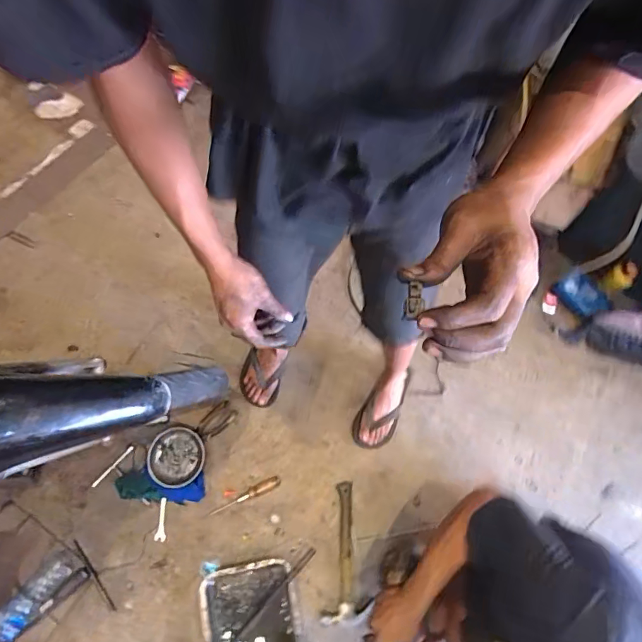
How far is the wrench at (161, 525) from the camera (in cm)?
110.5
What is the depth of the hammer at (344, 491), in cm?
109.2
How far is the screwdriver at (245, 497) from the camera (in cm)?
113.7
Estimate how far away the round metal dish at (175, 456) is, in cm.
114.6
